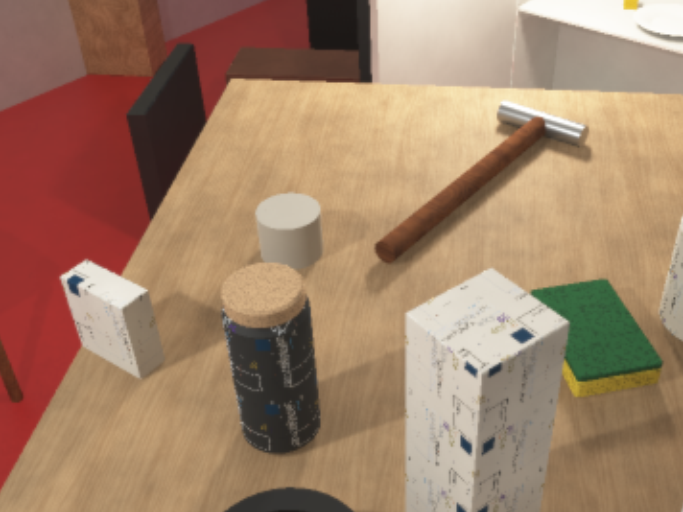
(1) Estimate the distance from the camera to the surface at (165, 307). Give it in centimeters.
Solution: about 79.7 cm
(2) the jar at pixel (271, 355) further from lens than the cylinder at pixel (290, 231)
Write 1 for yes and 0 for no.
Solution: 0
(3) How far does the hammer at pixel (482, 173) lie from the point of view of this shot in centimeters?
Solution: about 91.7 cm
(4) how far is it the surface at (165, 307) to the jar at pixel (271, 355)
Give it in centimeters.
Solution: about 24.4 cm
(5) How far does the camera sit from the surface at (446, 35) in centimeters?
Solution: about 142.8 cm
